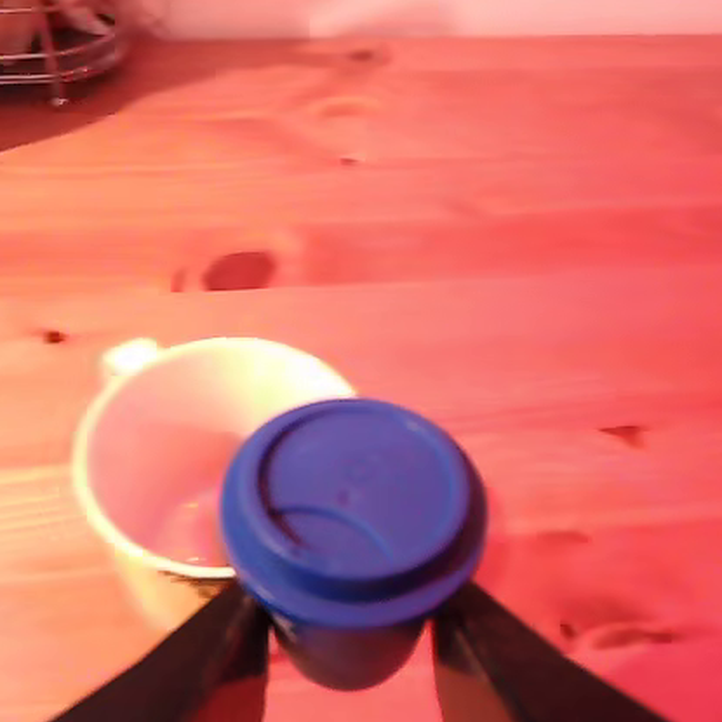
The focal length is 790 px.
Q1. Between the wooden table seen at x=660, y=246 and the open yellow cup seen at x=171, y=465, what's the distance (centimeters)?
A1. 28.0

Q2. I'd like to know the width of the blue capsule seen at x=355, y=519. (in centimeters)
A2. 3.1

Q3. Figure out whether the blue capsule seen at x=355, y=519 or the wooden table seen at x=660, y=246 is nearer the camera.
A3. blue capsule

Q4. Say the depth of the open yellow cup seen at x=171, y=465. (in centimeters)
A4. 27.2

